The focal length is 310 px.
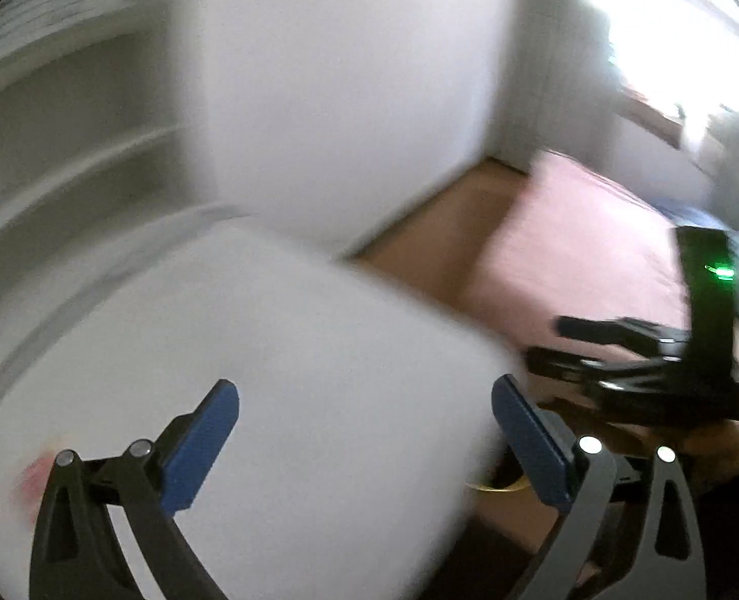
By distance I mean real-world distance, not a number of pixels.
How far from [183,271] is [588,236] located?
130.8 cm

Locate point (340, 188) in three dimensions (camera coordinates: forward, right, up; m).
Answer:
(1.026, -0.100, 0.384)

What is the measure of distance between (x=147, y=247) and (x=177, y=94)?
22.9 cm

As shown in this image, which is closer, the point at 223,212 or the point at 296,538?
the point at 296,538

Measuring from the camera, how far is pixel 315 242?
3.540 feet

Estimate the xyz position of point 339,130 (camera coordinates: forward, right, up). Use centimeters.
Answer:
(84.6, -9.0, 51.4)

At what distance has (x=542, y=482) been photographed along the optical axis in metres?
0.065

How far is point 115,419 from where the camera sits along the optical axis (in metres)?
0.177

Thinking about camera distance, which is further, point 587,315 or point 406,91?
point 406,91

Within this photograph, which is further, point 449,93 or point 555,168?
point 555,168

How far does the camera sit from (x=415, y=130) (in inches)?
47.40

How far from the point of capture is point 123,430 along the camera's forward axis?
0.173m

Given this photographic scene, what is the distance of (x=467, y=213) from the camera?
1916 mm

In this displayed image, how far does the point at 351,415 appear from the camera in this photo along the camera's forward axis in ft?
0.713

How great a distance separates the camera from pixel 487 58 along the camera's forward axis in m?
1.370

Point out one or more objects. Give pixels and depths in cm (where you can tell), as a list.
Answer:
- white table (289, 349): 25.1 cm
- scrap (33, 476)
- bright window (671, 48)

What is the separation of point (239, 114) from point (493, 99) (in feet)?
6.612

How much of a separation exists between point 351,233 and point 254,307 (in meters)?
1.025
